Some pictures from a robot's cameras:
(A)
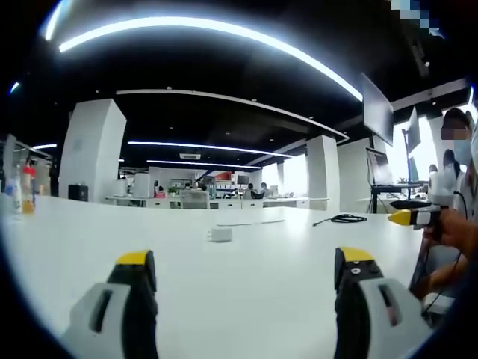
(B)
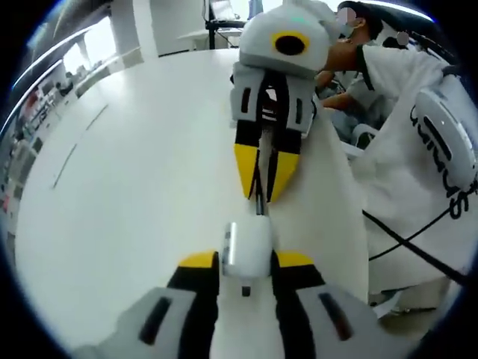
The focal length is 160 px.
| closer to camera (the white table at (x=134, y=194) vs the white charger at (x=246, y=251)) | The white charger. |
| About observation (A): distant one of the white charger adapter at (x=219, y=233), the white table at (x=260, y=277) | The white charger adapter. |
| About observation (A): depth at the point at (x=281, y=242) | 368 millimetres. |
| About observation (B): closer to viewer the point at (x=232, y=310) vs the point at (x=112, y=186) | The point at (x=232, y=310). |
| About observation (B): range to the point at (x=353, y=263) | 119 millimetres. |
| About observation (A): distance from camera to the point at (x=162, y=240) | 350 millimetres. |
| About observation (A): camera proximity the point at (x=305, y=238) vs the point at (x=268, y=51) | The point at (x=305, y=238). |
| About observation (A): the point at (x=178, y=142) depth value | 4799 millimetres. |
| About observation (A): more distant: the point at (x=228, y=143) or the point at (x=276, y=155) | The point at (x=276, y=155). |
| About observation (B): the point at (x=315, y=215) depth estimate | 151 millimetres. |
